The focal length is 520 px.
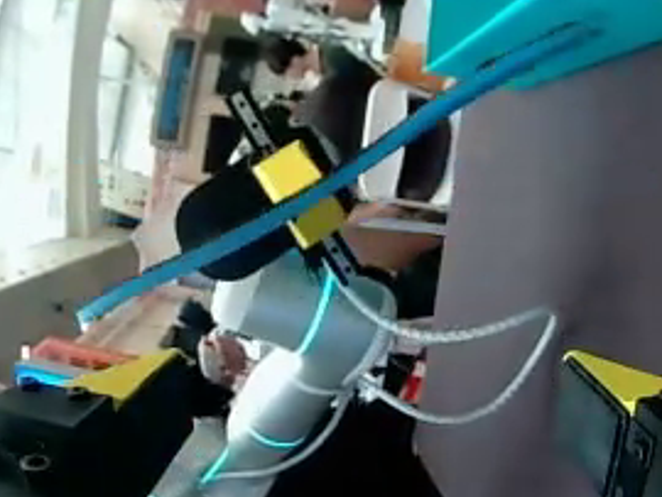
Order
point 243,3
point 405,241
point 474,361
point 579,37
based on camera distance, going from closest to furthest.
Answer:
point 579,37 → point 474,361 → point 405,241 → point 243,3

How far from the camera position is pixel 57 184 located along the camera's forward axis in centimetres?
692.7

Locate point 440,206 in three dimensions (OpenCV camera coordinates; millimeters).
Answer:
(419, -157, 1954)

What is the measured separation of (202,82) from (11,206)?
3637mm

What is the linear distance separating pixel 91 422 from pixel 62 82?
25.449ft

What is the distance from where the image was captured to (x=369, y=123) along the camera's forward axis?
1679 millimetres

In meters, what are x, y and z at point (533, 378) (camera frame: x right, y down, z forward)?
(0.234, 0.160, 0.566)

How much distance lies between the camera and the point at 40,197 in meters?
6.936

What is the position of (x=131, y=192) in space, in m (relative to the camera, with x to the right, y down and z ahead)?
(-3.018, -0.771, 7.349)

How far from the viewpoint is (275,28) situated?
5.026 m

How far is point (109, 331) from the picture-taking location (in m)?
5.967

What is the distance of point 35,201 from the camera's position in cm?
694.5

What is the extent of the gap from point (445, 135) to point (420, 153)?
12.4 centimetres

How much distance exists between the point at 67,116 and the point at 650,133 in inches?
299.42

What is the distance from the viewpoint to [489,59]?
0.534m

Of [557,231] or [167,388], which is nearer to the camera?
[167,388]

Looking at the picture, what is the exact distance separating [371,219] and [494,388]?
6.121 ft

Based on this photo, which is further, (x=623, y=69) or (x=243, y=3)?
(x=243, y=3)

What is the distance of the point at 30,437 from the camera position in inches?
2.79

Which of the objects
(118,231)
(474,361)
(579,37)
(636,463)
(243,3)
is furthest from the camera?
(118,231)

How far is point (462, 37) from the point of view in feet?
2.106

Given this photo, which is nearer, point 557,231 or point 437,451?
point 557,231

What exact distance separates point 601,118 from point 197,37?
6735mm
